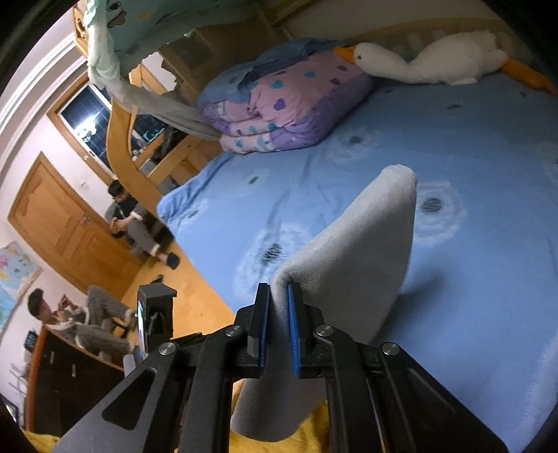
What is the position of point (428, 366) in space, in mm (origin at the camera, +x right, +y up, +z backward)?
(159, -143, -155)

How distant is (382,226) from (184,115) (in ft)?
3.660

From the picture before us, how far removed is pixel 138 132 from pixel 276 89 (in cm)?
244.8

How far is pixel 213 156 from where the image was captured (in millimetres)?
1108

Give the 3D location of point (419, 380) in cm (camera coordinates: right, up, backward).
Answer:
(4.6, -4.9, -4.7)

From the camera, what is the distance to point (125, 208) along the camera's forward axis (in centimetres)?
175.8

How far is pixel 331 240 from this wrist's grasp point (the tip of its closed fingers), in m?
0.044

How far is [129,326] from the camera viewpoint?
141.5cm

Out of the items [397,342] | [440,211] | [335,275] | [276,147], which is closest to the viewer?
[335,275]

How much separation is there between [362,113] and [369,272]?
697 mm

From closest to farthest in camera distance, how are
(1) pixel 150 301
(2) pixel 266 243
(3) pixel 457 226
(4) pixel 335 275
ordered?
(4) pixel 335 275 → (1) pixel 150 301 → (3) pixel 457 226 → (2) pixel 266 243

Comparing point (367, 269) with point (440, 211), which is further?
point (440, 211)

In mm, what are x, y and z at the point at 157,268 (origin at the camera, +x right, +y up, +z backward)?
(-1256, -358, -1917)

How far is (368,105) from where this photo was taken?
2.122 ft

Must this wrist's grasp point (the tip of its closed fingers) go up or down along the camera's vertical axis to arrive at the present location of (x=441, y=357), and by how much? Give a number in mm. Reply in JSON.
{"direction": "down", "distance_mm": 97}

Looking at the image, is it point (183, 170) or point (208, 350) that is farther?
point (183, 170)

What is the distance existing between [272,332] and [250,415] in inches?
2.02

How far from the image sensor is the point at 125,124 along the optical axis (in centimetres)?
73.3

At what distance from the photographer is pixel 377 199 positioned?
0.447 ft

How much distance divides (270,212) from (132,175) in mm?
786

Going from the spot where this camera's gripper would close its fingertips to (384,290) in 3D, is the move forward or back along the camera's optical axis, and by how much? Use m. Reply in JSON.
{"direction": "forward", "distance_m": 0.034}

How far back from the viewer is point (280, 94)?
576mm

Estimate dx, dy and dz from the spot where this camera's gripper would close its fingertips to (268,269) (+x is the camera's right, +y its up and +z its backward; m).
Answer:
(-0.022, -0.031, -0.263)

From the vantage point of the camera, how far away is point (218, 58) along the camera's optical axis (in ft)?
2.980

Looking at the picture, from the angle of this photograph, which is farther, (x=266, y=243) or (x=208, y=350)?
(x=266, y=243)

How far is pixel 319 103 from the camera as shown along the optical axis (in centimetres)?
58.0

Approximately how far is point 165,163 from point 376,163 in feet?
3.192
